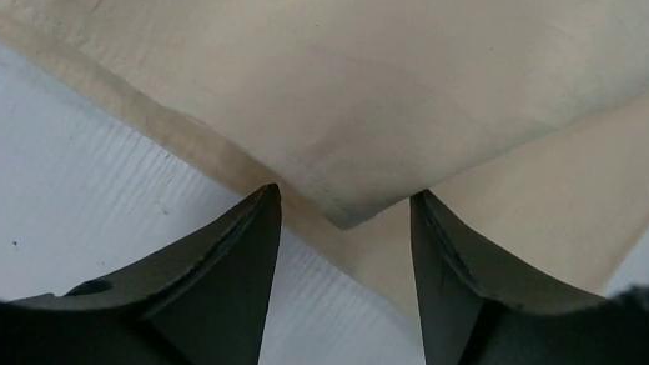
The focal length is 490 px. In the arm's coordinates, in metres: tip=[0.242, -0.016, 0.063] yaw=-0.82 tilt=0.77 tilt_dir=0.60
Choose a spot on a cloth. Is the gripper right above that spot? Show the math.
Cloth: at (361, 20)
Spot straight below the gripper: (336, 171)
Offset right in the picture ≈ 0.011 m
Offset up in the picture ≈ 0.058 m
Picture right, in the arm's axes = (cos(yaw), sin(yaw)) = (cos(-0.82), sin(-0.82)) = (0.682, -0.731)
Picture up, in the arm's axes = (-sin(yaw), cos(yaw)) = (0.731, 0.682)
Move = offset right × picture right + offset up × picture up = 0.011 × (0.682, -0.731) + 0.058 × (0.731, 0.682) = (0.050, 0.032) m
Goal = tip + move = (0.242, -0.016) + (0.050, 0.032) = (0.292, 0.016) m
Distance to move = √(0.050² + 0.032²) = 0.059 m
Lined up (within 0.02 m)? 0.059 ≥ 0.02, so no
